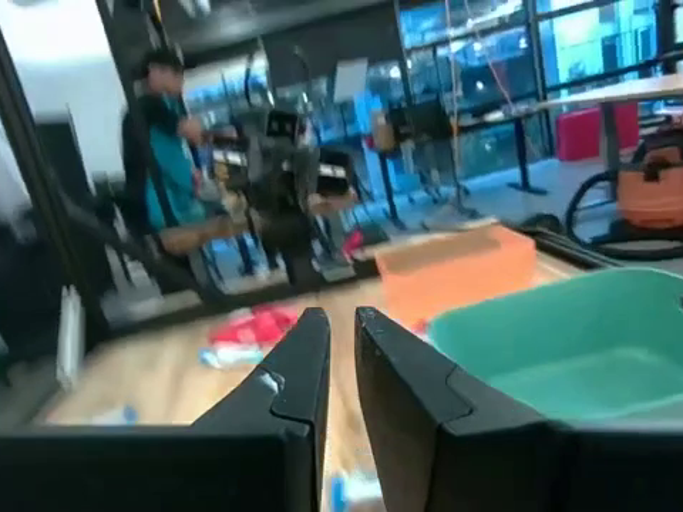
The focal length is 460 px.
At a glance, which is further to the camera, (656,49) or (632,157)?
(656,49)

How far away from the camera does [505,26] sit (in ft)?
14.276

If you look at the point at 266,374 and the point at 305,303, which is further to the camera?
the point at 305,303

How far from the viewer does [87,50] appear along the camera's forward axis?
2.627 m

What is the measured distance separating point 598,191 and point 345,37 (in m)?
2.438

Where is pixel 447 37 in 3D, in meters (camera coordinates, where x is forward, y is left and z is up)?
(4.282, -0.959, 1.996)

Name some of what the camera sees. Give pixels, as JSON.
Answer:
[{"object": "person", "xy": [161, 128]}]

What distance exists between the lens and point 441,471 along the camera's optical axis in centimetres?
6.3

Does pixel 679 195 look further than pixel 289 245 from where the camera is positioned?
Yes

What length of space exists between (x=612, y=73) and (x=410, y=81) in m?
1.925

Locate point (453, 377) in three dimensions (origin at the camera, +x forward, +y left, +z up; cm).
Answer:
(7.4, -1.7, -1.9)

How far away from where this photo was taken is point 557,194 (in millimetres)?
4002

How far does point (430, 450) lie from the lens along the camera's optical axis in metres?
0.067

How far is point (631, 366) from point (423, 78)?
4288 mm

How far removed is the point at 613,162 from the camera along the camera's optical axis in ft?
11.067

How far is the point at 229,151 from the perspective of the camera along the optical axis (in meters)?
0.566

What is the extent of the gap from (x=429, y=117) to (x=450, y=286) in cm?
379.8

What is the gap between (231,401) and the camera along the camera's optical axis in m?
0.064
